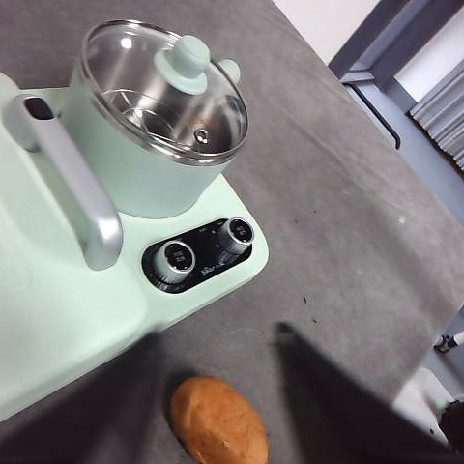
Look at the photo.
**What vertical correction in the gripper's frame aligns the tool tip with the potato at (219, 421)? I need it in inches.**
Down by 7.4 inches.

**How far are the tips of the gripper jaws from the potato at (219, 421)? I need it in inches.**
9.9 inches.

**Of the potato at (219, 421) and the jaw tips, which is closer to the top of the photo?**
The jaw tips.

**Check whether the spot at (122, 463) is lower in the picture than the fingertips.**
Yes.

